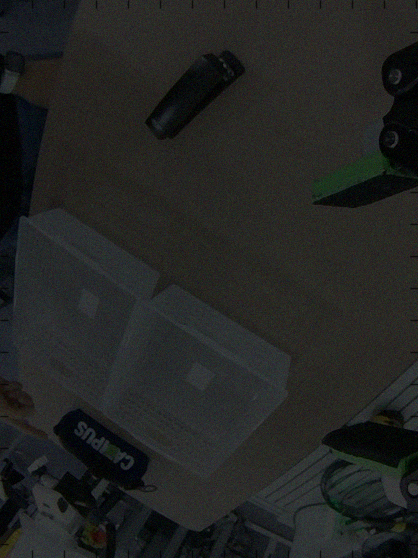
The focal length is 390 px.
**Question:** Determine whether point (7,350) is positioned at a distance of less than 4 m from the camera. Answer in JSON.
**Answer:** {"result": true}

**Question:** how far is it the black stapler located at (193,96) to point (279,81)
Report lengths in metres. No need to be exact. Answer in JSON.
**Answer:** {"result_m": 0.09}

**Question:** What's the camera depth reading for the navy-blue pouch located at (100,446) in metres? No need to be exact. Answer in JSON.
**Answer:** {"result_m": 0.78}

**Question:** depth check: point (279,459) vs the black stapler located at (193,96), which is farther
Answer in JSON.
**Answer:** {"result": "point (279,459)"}

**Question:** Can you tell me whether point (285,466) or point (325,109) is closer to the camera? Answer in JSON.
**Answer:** {"result": "point (325,109)"}

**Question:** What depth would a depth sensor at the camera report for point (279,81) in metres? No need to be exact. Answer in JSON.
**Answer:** {"result_m": 0.37}

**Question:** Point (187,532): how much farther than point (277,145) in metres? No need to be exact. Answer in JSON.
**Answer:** {"result_m": 1.96}

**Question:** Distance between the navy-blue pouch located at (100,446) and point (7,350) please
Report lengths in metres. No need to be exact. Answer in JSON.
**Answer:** {"result_m": 2.19}

